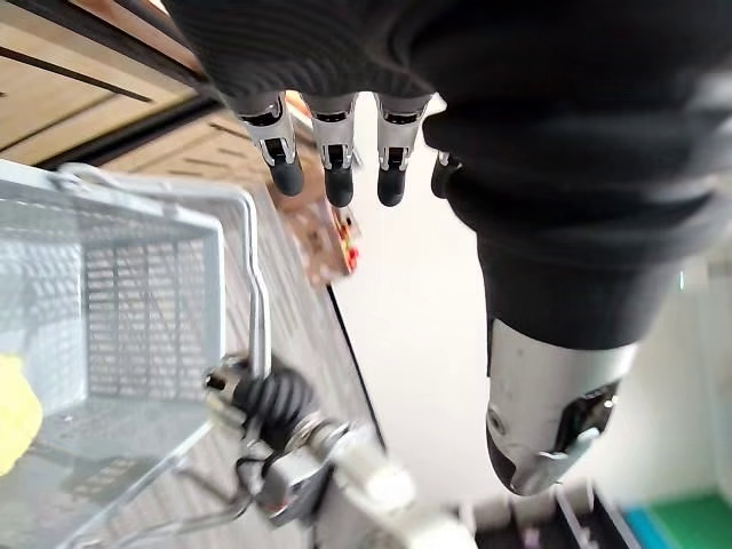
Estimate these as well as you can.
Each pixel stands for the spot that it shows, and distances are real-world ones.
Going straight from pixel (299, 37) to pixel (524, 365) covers 94 mm.
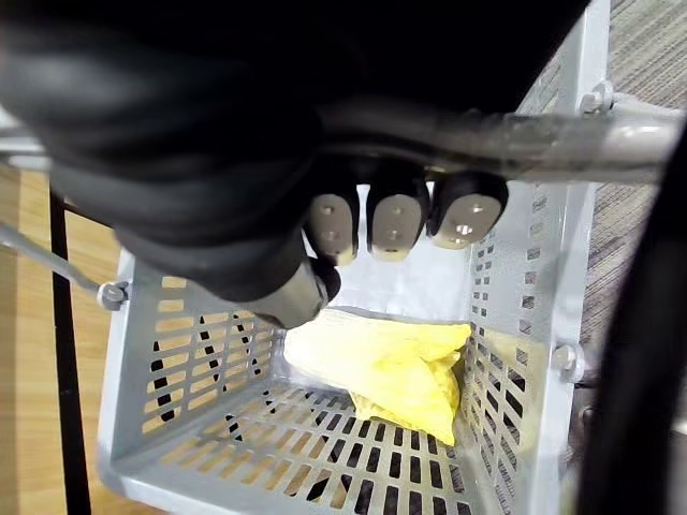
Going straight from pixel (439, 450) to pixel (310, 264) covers 272 mm.
